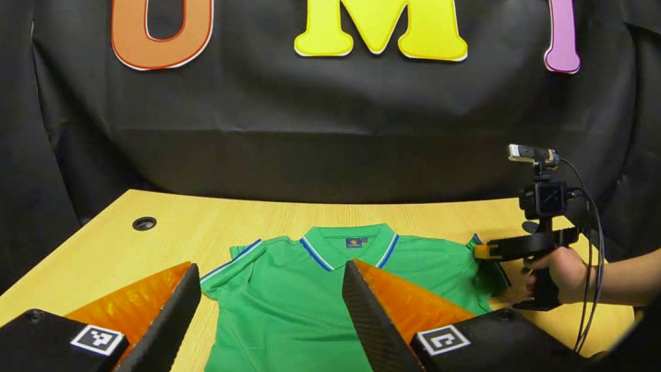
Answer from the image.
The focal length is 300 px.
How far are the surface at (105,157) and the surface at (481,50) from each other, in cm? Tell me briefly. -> Best guess: 93.7 cm.
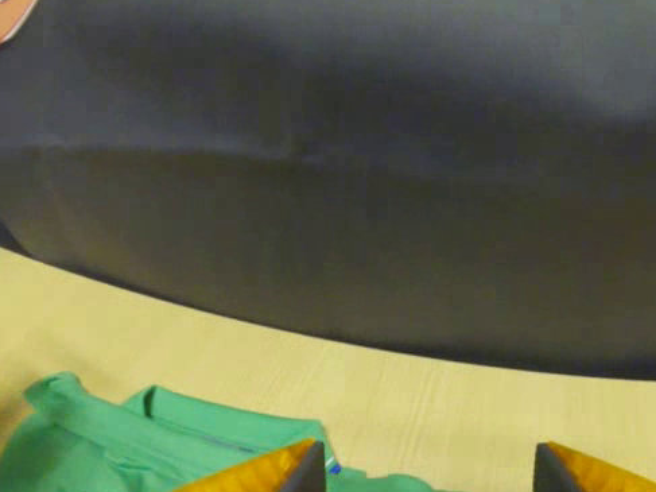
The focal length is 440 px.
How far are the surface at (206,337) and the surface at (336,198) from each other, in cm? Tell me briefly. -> Best guess: 19.0 cm.
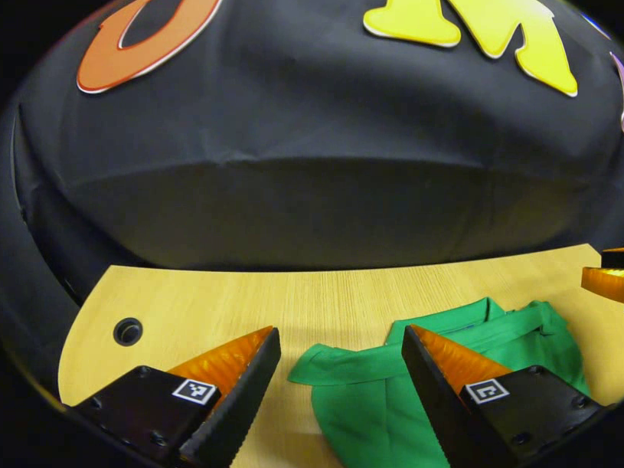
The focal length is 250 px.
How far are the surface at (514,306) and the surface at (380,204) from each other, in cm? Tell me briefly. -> Best guess: 27.3 cm.
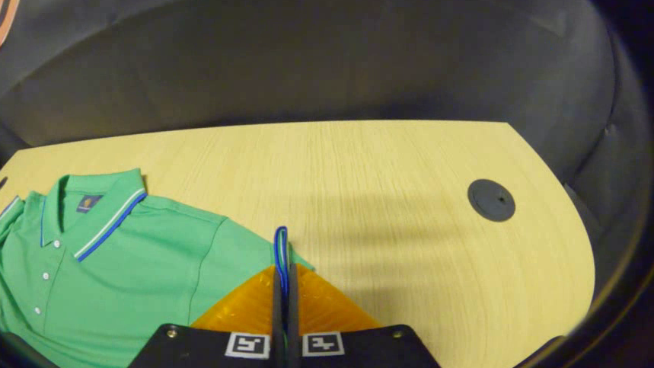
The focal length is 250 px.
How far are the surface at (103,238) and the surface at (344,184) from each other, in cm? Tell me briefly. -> Best guess: 23.0 cm.
